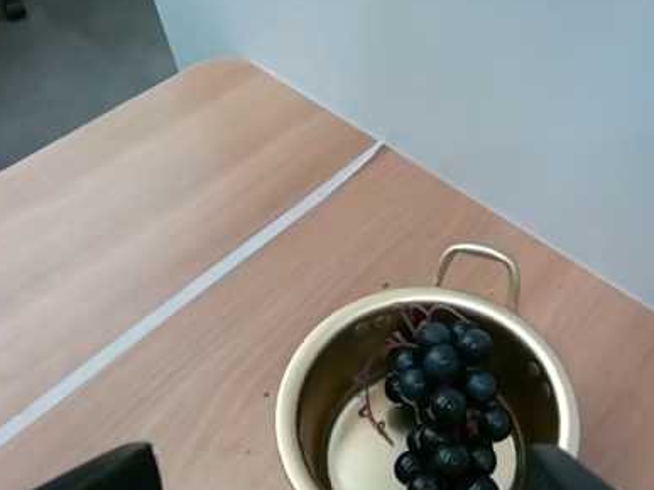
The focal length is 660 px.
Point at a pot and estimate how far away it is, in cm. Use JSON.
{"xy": [335, 457], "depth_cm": 41.1}
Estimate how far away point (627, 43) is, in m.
0.37
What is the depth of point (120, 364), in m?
0.45
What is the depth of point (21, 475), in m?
0.40
